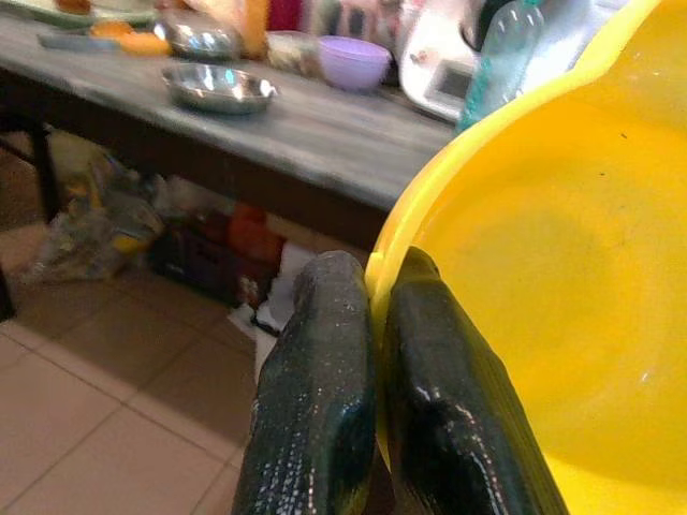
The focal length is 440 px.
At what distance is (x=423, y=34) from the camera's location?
84.7 cm

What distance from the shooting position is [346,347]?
0.06 metres

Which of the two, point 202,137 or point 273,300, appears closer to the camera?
point 202,137

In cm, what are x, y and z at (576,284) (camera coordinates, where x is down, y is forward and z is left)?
(1.0, 13.8, -7.4)

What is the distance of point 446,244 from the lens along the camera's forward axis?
0.12 meters

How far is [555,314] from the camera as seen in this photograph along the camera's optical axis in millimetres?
138

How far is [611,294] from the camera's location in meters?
0.14

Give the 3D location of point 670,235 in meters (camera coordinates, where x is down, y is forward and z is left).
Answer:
(-0.005, 0.138, -0.103)

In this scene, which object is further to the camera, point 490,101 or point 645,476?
point 490,101

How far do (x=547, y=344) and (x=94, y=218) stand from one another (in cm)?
125.0

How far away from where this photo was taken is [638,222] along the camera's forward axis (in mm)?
138

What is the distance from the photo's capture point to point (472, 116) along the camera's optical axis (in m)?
0.64

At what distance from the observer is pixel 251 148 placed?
51.4 centimetres

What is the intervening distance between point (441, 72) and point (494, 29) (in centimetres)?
23.3

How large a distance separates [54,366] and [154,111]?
78.1 cm

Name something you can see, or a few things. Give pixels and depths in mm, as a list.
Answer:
- yellow plastic bowl (536, 268): 133 mm

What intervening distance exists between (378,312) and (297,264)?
3.406 feet

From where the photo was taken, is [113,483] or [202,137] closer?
[202,137]
